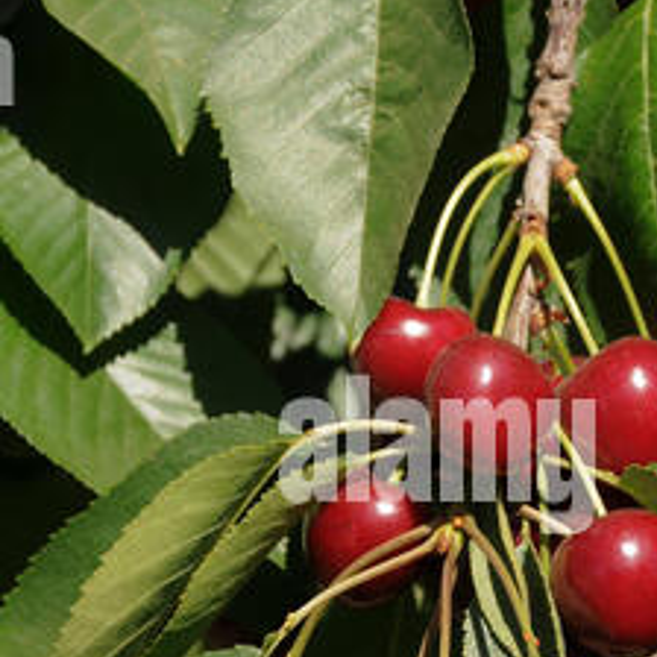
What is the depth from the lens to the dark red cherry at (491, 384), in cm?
55.8
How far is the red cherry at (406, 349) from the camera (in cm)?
58.3
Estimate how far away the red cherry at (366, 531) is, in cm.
57.2
